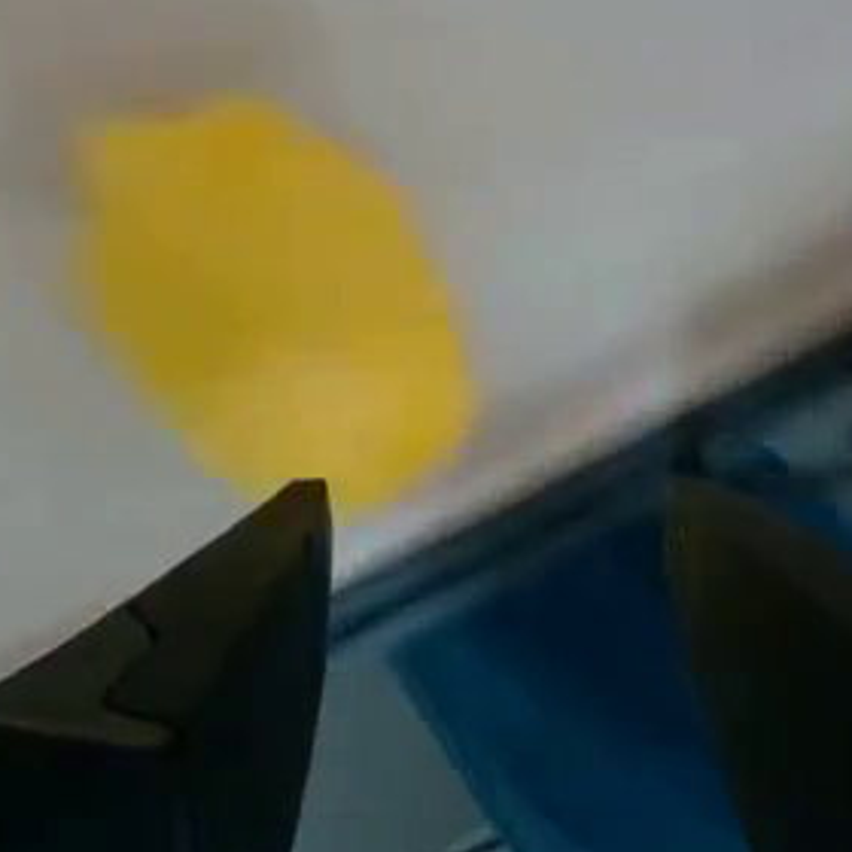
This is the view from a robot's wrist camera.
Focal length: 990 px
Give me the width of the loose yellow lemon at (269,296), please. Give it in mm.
40 mm.
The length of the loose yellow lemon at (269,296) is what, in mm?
59 mm.
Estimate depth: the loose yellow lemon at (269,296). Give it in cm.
11.9 cm.
